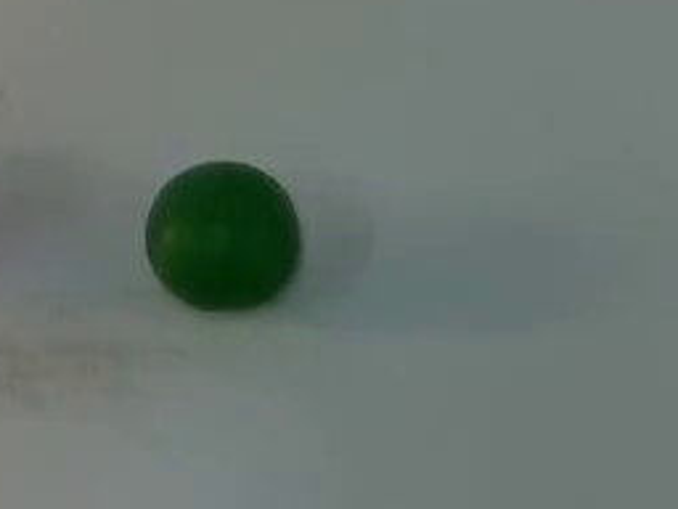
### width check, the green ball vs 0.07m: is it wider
no

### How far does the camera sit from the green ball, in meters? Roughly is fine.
Somewhere near 0.45m.

